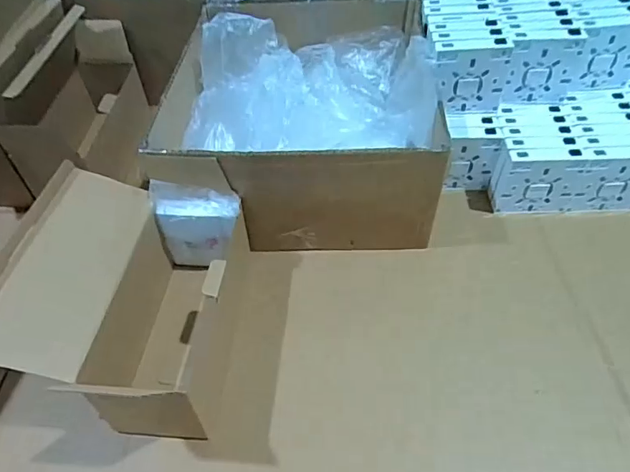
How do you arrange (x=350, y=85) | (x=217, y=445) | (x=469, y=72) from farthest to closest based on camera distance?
(x=350, y=85), (x=469, y=72), (x=217, y=445)

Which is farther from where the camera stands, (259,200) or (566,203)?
(566,203)

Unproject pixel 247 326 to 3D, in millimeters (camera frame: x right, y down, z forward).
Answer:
(-70, 95, 498)

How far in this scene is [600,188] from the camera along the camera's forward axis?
1.882 feet

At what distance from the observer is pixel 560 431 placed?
42.6 cm

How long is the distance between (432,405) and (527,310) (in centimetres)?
16.1

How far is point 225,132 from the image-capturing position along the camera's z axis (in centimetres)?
51.5

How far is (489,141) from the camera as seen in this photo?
58.0cm

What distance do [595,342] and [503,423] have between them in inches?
5.41

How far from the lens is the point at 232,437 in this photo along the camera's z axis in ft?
1.415

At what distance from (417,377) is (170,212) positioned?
0.971 ft

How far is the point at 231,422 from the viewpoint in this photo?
0.439 m

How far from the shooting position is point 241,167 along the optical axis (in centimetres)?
47.4

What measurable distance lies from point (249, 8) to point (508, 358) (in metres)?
0.560

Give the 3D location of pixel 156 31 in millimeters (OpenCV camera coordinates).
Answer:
(-233, -301, 695)

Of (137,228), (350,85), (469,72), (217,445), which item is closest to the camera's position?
(217,445)

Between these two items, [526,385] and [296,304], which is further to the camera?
[296,304]

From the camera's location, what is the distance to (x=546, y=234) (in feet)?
1.932

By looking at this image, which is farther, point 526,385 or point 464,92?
point 464,92

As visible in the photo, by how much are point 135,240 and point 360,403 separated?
10.59 inches

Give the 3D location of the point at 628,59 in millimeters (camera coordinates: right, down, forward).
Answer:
(387, -218, 594)

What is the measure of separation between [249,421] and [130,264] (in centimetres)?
18.4

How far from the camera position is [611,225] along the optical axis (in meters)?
0.586
